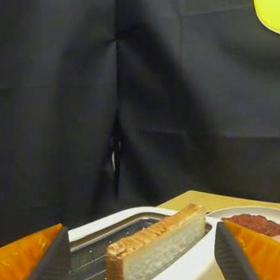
depth of point (6, 229)
(in m) No need to be exact. 0.73 m.
Figure out whether point (13, 61) or point (69, 130) is nearer the camera. Point (13, 61).
Guess how far point (151, 115) is from the lens. (in m) No need to be exact. 0.92 m.
How far does point (142, 10) lie from the point of view of this shot, in m? No need to be exact. 0.90 m.
What depth does the camera see point (122, 55) at, in m? No need to be exact. 0.97 m.
Are the camera and point (114, 130) separated by more than 2.4 m? Answer yes or no. No.
